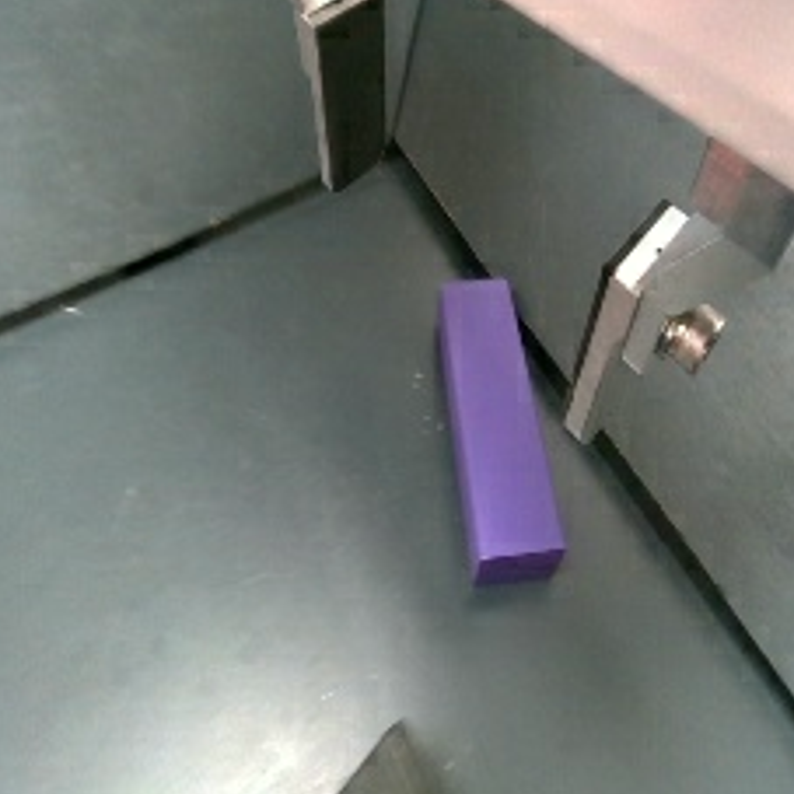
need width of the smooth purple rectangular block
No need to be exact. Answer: Approx. 3 cm.
